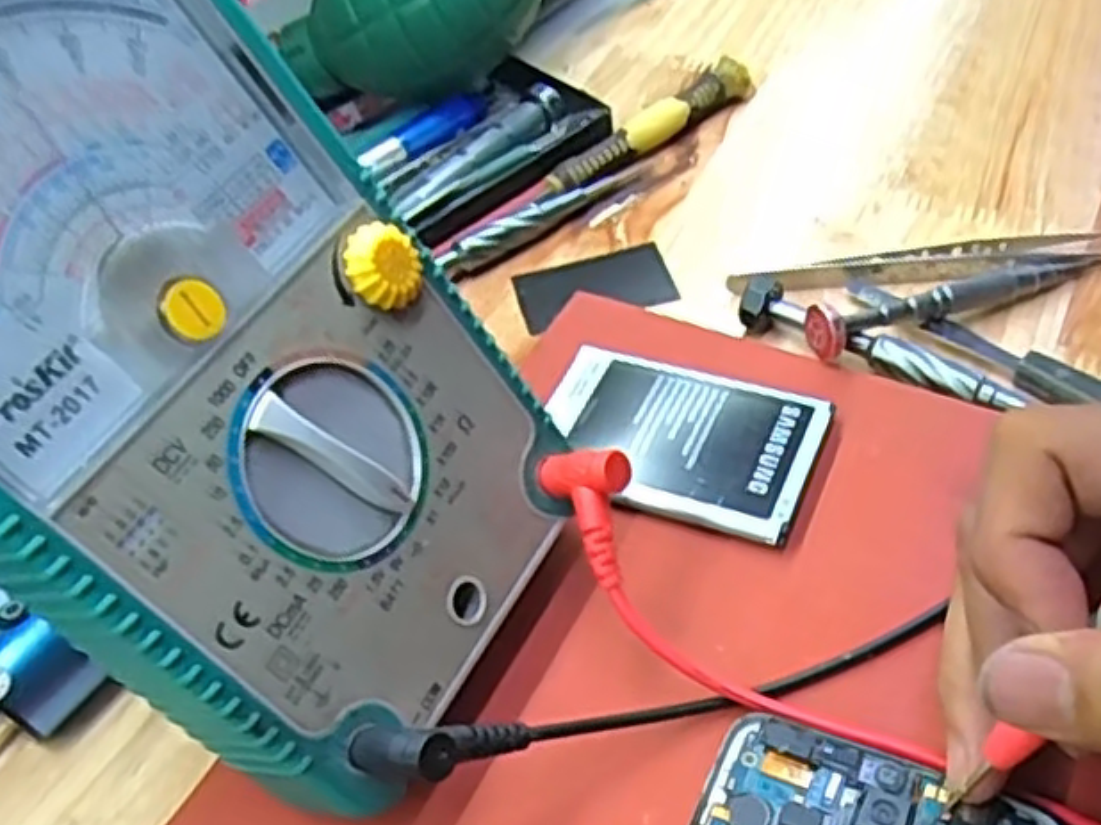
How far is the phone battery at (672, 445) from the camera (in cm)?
30.3
